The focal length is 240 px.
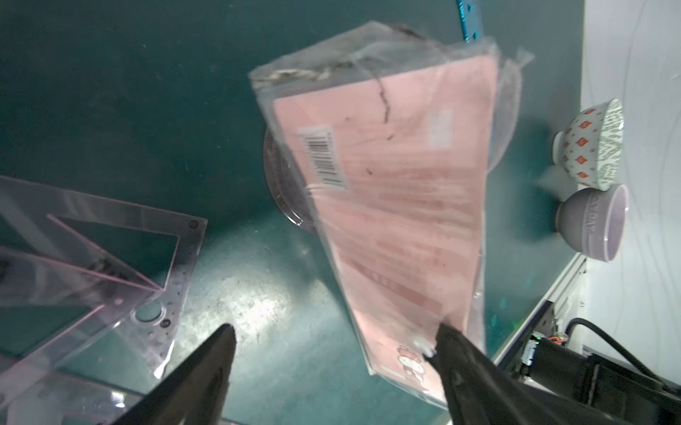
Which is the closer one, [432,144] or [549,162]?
[432,144]

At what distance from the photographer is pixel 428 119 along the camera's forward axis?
0.219ft

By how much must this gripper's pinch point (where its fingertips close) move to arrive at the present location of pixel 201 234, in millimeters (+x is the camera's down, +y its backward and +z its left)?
(-37, -27, 70)

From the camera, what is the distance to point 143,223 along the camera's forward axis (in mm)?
109

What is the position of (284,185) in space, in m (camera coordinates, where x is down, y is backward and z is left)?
(-0.012, -0.143, 0.032)

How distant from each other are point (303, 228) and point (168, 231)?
7.1cm

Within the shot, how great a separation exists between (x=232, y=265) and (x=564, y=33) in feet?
1.673

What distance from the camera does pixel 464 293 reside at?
0.087 m

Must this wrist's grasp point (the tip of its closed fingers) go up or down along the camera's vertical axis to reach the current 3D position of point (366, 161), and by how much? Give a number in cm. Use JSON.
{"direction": "up", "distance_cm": 6.5}

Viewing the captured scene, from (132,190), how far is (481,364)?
14.9 cm

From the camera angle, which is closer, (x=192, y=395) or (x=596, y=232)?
(x=192, y=395)

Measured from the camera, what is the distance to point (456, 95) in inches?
2.41

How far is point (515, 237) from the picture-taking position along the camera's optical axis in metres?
0.322

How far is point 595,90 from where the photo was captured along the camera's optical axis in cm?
42.7

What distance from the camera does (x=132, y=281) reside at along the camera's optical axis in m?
0.109

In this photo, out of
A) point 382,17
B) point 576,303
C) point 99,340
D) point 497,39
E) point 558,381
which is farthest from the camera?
point 576,303

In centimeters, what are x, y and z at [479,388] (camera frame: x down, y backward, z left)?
(5.2, -7.2, -4.3)

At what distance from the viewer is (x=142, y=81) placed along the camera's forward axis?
0.104 m

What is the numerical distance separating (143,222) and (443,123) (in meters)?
0.130

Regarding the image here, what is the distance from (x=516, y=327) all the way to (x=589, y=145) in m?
0.256

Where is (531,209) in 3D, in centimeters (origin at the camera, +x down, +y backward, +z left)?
(0.3, -34.2, -28.0)

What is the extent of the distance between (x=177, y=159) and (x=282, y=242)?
6.8 cm

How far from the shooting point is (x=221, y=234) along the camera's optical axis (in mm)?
128

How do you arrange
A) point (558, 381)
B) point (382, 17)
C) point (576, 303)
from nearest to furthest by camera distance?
point (382, 17) → point (558, 381) → point (576, 303)

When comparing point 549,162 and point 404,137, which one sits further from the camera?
point 549,162

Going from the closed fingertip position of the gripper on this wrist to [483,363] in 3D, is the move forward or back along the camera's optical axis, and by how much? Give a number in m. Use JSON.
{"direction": "back", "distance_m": 0.022}

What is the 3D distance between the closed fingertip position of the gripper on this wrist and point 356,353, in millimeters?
112
